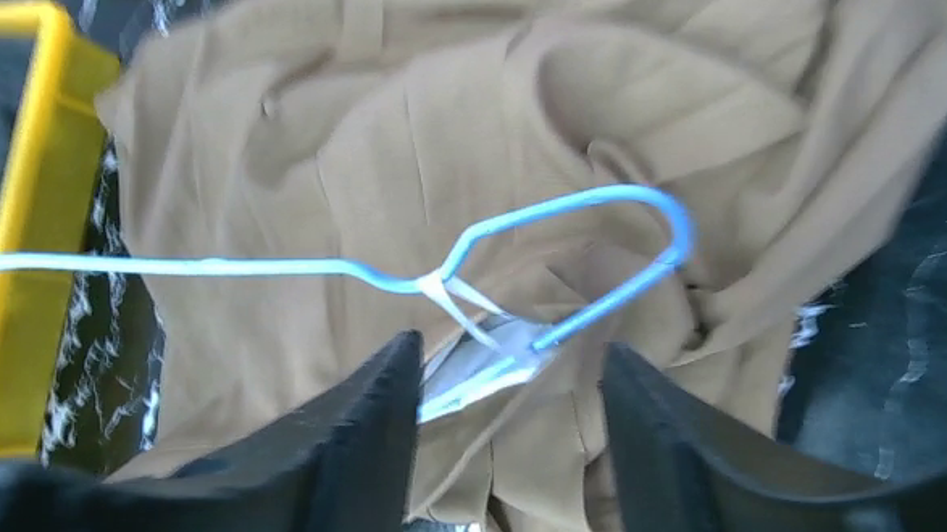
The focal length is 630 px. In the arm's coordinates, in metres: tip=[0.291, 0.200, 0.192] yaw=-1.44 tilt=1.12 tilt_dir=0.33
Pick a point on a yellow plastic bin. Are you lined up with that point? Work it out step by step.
Yellow plastic bin: at (52, 163)
Where the gripper would land, going straight down: (647, 380)
Offset right in the image ≈ -0.392 m
Offset up in the image ≈ 0.156 m
Image right, in the arm's axes = (cos(yaw), sin(yaw)) = (cos(-1.44), sin(-1.44)) = (0.130, -0.991)
Image up, in the arm's axes = (-sin(yaw), cos(yaw)) = (0.991, 0.130)
Move = offset right × image right + offset up × image up = -0.392 × (0.130, -0.991) + 0.156 × (0.991, 0.130) = (0.104, 0.409) m
Target = tip + move = (0.291, 0.200) + (0.104, 0.409) = (0.395, 0.609) m
Length of the move = √(0.104² + 0.409²) = 0.422 m
Lined up (within 0.02 m)? 0.422 ≥ 0.02, so no
